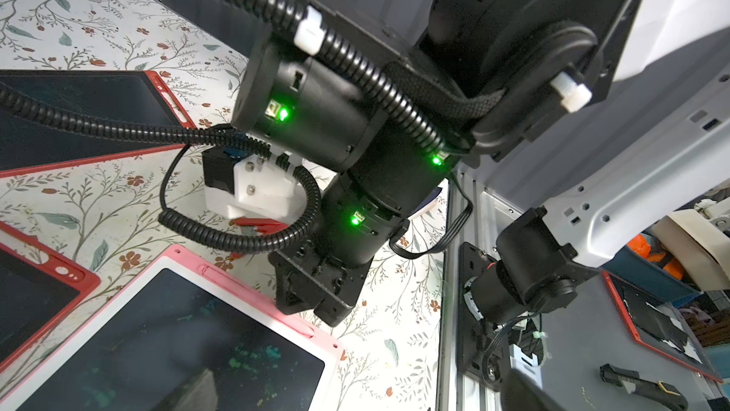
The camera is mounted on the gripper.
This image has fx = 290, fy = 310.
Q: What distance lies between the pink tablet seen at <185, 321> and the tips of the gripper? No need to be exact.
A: 205mm
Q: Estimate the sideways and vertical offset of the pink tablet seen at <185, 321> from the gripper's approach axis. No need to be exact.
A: left by 140mm; down by 94mm
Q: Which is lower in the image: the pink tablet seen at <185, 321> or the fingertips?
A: the fingertips
